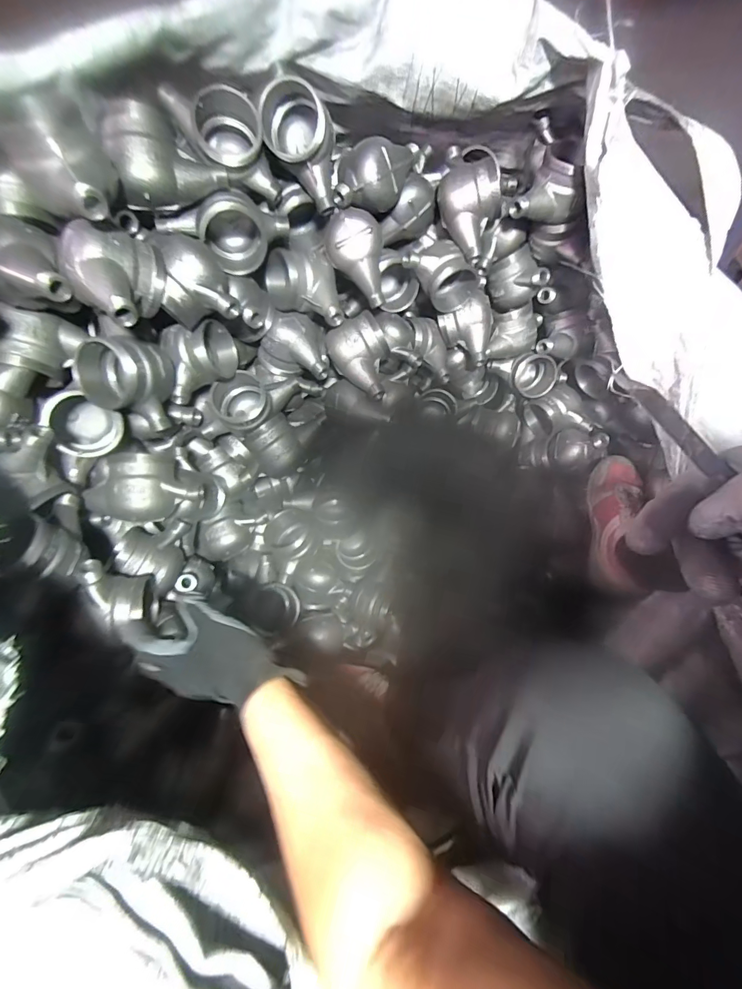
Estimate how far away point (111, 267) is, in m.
0.409
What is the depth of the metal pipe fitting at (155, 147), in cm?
46.7
